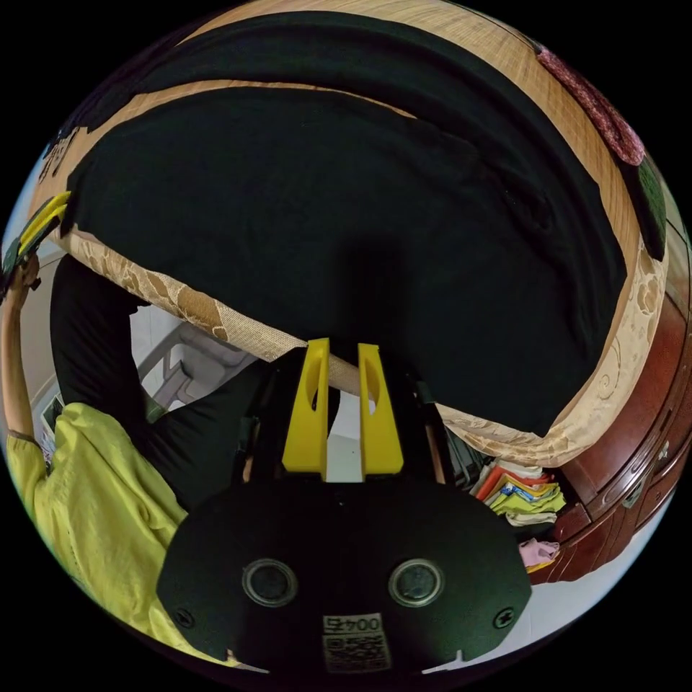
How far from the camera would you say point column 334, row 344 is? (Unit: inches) approx. 7.7 in
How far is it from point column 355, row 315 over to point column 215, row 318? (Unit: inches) approx. 5.9 in
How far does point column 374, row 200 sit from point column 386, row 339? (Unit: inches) approx. 4.9 in
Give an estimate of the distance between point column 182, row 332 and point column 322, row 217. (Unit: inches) approx. 33.3 in
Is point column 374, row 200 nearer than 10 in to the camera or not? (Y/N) Y
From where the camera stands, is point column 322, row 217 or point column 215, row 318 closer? point column 322, row 217
